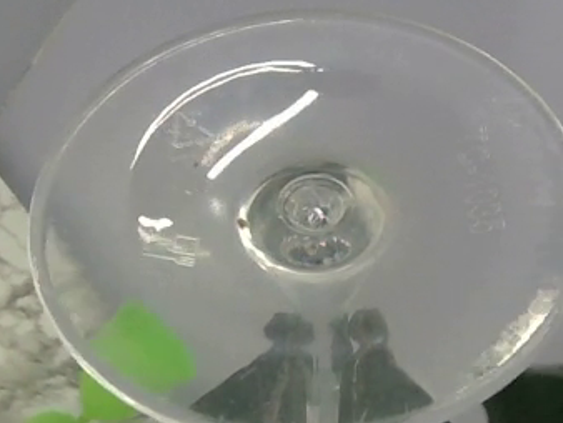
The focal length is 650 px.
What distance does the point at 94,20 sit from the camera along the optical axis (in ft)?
2.764

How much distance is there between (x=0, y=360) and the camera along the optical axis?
2.218 feet

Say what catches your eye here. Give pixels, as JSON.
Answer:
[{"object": "stem", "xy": [313, 213]}]

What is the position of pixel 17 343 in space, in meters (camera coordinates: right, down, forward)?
(-0.271, 0.138, 0.704)

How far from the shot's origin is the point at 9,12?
2.609 feet

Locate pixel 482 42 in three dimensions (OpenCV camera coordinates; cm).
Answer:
(20.1, -17.0, 64.2)

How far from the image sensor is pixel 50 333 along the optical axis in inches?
29.40

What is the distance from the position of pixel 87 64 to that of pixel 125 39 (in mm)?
66

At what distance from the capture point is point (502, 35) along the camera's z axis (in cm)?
63.3

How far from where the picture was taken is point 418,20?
0.668 m

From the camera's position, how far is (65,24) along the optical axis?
0.861 meters

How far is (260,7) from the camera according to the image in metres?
0.745
